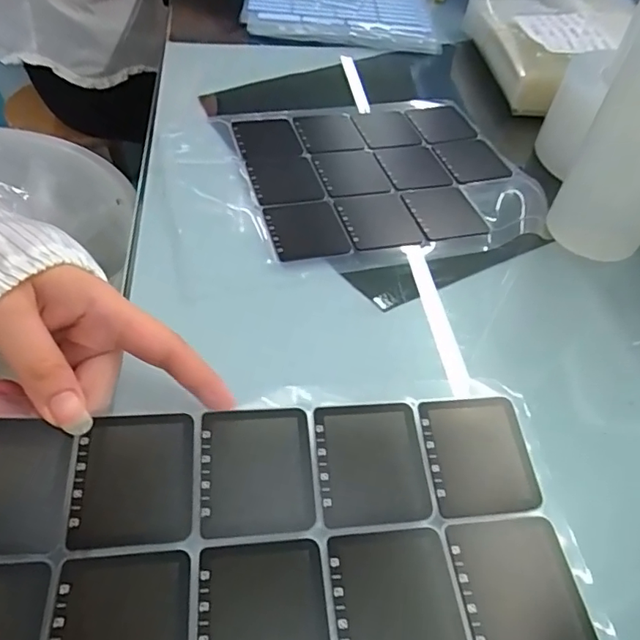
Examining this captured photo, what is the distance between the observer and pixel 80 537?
0.215 metres

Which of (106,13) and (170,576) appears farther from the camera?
(106,13)

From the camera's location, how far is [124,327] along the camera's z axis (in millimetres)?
245

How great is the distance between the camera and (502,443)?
271 millimetres

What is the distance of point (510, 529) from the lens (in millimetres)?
235

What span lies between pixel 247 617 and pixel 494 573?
0.104m

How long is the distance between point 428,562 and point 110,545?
0.133 meters

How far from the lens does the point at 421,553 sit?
0.742ft

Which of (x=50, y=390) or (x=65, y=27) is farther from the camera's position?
(x=65, y=27)

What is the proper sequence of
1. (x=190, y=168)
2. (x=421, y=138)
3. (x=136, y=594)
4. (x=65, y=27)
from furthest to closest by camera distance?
(x=65, y=27) → (x=421, y=138) → (x=190, y=168) → (x=136, y=594)

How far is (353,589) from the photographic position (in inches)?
8.41

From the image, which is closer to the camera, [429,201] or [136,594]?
[136,594]

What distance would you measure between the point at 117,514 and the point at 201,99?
0.364 m

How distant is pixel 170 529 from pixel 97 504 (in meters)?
0.033

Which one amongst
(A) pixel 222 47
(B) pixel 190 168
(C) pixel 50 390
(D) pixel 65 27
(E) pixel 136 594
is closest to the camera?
(E) pixel 136 594

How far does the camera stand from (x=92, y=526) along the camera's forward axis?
218 millimetres

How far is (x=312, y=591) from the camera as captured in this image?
213 mm

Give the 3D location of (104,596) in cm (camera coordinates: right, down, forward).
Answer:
(-8.3, 10.7, 20.4)

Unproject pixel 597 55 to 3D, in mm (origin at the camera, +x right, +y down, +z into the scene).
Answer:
(221, -211, 420)

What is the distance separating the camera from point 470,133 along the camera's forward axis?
1.498 ft

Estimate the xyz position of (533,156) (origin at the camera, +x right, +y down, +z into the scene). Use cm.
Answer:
(19.0, -14.6, 47.0)

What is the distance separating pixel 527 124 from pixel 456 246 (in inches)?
8.16

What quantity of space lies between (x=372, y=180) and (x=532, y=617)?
0.298 meters
